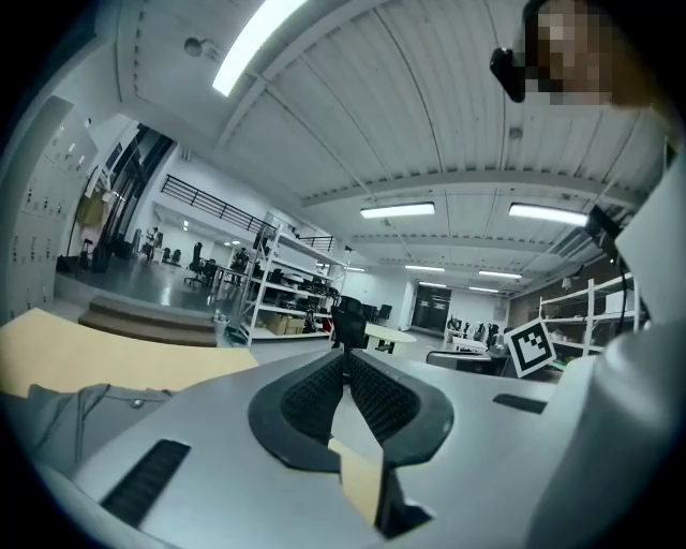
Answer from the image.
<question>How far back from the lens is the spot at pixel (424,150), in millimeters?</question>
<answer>~1448 mm</answer>
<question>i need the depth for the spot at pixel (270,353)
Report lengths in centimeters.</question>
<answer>~211.9 cm</answer>
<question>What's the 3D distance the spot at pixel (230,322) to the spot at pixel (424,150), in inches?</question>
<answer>~141.7 in</answer>
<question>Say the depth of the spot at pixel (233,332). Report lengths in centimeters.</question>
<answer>~207.7 cm</answer>
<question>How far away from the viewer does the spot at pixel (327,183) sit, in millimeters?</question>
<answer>~2553 mm</answer>
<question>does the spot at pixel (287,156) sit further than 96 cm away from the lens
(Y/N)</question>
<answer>Y</answer>
